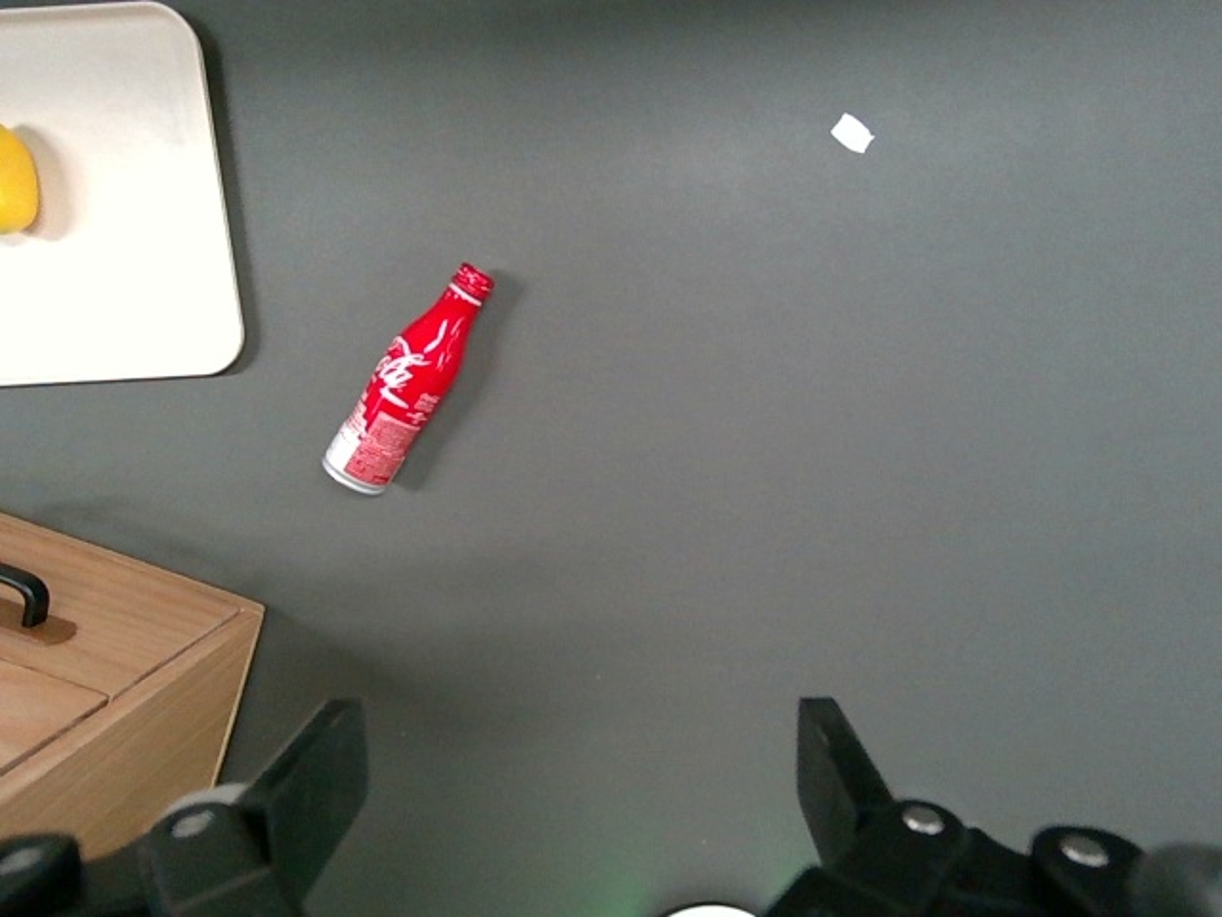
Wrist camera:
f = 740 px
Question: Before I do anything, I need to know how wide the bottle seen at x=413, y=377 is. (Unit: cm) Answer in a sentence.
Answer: A grasp on the bottle seen at x=413, y=377 requires a jaw opening of about 5.0 centimeters.

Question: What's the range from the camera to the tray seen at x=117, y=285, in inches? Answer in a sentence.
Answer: The tray seen at x=117, y=285 is at a depth of 22.2 inches.

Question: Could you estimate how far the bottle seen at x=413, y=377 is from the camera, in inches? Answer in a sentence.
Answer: The bottle seen at x=413, y=377 has a depth from the camera of 20.8 inches.

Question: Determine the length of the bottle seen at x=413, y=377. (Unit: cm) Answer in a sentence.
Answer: Taking its longest dimension, the bottle seen at x=413, y=377 measures about 18.8 centimeters.

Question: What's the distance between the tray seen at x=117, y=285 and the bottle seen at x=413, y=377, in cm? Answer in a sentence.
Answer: Taking depth into account, the tray seen at x=117, y=285 and the bottle seen at x=413, y=377 are 25.5 centimeters apart.

